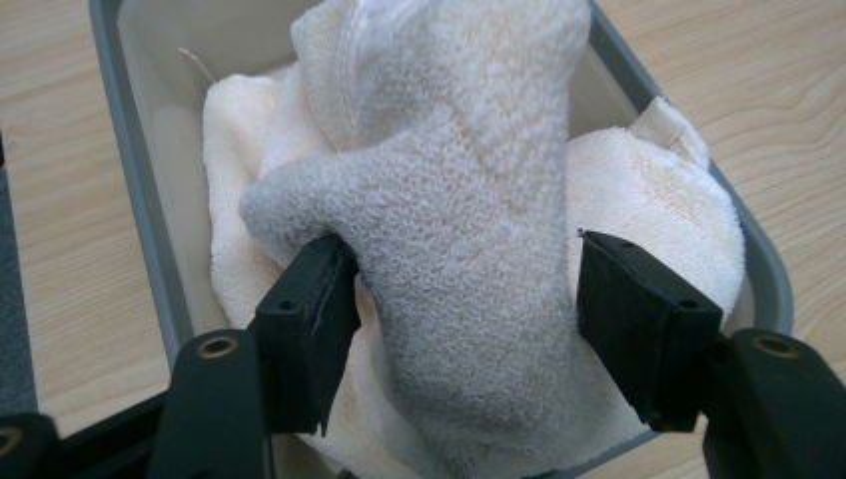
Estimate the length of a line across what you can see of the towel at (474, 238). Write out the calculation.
Physical size ≈ 19.1 cm
Opposite edges: (214, 238), (741, 238)
Size in pixels = 741 - 214 = 527 px
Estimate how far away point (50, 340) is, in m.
0.225
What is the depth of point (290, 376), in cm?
7.0
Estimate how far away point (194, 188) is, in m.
0.195
